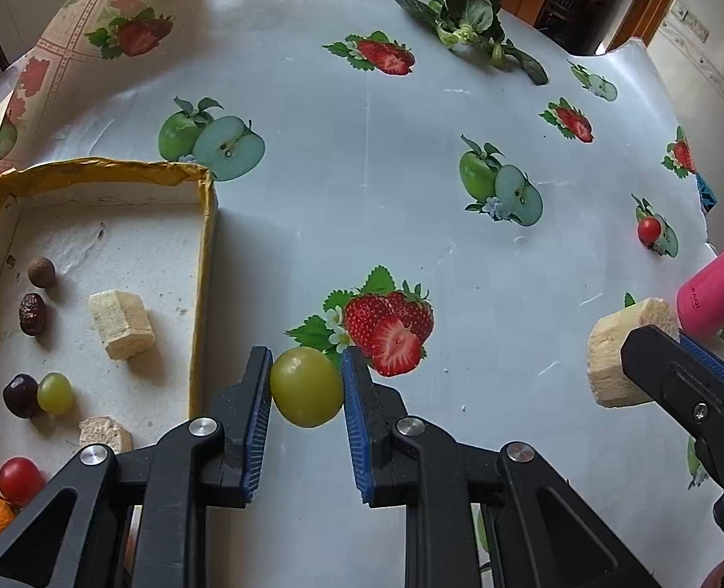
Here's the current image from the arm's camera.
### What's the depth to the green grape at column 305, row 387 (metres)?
About 0.106 metres from the camera.

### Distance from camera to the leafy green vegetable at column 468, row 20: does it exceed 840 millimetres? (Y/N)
N

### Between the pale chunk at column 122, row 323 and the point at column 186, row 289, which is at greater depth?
The point at column 186, row 289 is further away.

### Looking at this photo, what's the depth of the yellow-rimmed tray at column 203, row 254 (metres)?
The camera is 0.183 metres from the yellow-rimmed tray at column 203, row 254.

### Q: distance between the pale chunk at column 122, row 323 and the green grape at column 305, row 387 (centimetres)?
I'd say 12.7 centimetres.

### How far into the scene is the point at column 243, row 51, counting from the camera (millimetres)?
Somewhere near 272 millimetres.

